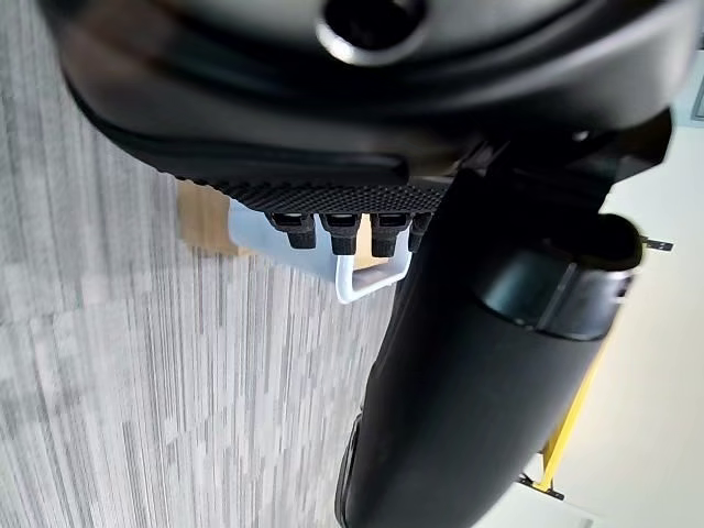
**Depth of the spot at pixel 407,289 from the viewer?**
roughly 6.9 centimeters

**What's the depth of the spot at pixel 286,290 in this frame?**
roughly 121.1 centimeters

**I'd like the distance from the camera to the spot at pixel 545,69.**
roughly 4.4 centimeters

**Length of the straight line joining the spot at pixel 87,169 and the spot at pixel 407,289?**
roughly 72.4 centimeters

